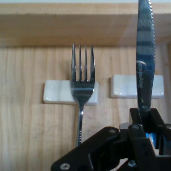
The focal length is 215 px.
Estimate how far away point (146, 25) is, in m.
0.165
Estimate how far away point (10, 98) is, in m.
0.307
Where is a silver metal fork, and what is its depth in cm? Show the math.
Pixel: (82, 87)
Opposite edges: (71, 95), (91, 95)
Apparent span = 91 - 71 = 20 px
Real span ≈ 2.7 cm
Distance = focal length × real span / apparent span = 215 × 2.7 / 20 = 29.0 cm
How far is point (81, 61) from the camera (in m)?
0.311
